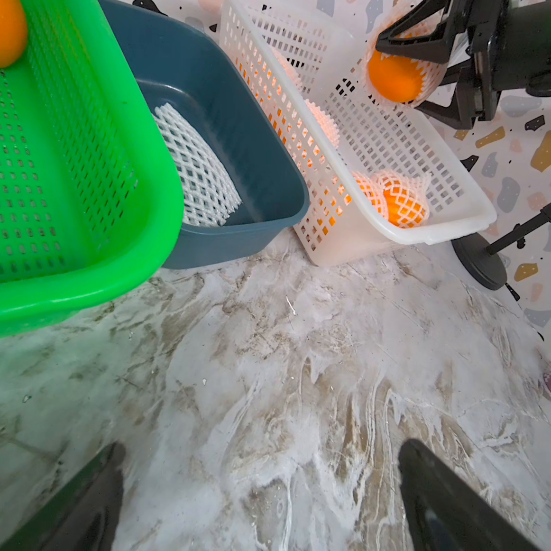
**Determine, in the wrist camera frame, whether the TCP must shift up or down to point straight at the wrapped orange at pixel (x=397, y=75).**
up

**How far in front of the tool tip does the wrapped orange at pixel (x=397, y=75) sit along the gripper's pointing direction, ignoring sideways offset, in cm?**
29.9

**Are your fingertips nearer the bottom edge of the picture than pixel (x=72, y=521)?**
no

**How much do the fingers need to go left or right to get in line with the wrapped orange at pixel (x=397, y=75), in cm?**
right: 13.4

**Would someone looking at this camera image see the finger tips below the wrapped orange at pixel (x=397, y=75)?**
yes

